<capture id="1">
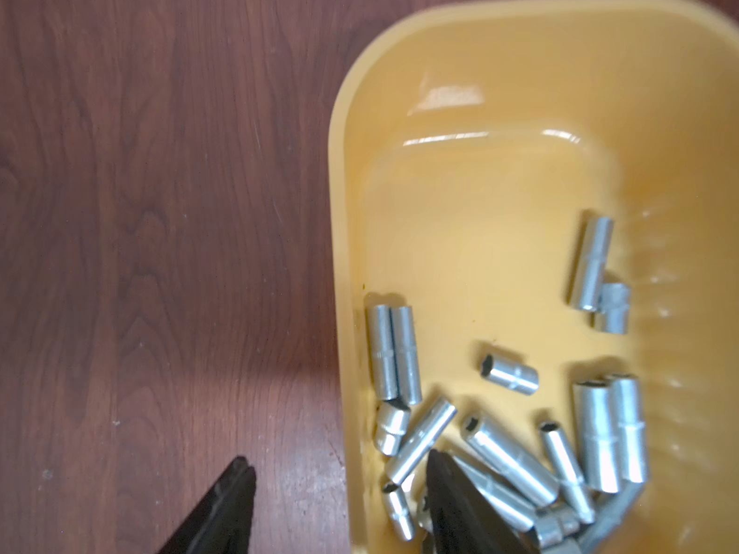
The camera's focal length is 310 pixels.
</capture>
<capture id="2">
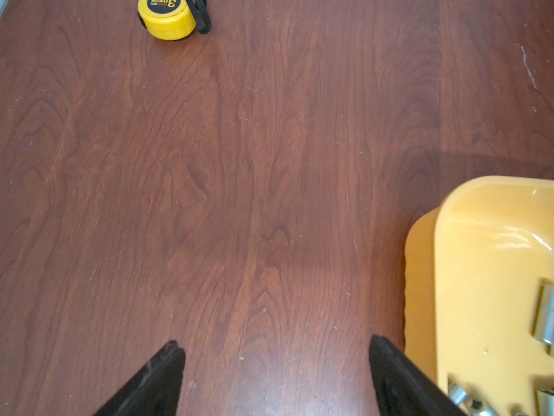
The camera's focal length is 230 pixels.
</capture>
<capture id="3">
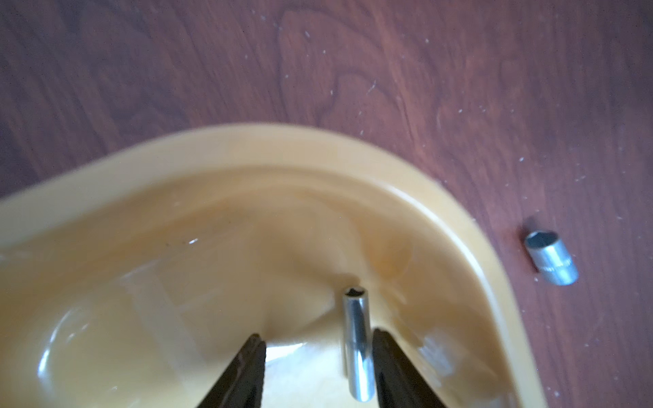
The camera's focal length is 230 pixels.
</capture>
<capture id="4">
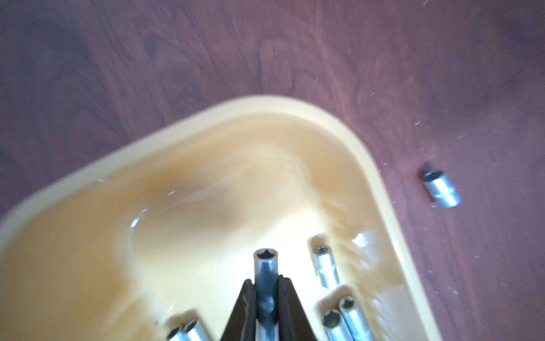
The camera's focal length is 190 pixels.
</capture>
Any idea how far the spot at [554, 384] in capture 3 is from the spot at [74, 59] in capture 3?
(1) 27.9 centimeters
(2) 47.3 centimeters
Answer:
1
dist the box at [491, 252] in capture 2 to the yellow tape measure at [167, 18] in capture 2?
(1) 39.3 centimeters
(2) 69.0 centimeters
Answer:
1
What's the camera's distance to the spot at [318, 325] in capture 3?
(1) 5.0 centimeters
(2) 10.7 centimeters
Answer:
2
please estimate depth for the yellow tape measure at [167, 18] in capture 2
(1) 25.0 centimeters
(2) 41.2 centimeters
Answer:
1
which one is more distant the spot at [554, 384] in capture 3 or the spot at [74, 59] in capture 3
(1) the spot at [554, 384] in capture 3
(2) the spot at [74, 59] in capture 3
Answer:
1
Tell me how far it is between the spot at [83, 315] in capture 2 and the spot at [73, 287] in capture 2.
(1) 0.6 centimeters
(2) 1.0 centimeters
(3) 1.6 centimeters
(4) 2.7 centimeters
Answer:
4
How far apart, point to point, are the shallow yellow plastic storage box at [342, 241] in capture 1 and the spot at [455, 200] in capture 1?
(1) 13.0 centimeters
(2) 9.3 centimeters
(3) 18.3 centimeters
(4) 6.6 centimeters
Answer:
2
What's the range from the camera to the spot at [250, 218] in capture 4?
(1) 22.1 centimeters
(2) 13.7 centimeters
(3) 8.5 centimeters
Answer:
2
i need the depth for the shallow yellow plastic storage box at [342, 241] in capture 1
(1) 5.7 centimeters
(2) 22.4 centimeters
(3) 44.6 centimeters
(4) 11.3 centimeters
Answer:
4
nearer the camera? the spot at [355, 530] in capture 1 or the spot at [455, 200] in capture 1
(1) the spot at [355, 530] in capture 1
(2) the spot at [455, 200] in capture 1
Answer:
1
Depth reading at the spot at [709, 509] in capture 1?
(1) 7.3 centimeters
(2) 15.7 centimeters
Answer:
2
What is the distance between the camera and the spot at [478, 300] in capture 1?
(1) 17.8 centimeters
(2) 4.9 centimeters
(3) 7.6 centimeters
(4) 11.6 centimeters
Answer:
1
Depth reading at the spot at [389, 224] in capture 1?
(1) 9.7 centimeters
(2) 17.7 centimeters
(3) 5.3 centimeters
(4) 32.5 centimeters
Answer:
2
